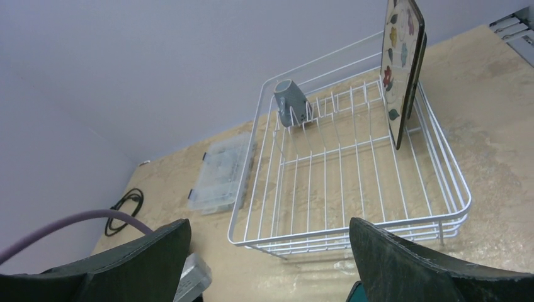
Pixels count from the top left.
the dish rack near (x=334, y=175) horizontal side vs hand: right
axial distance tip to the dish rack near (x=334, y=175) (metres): 0.271
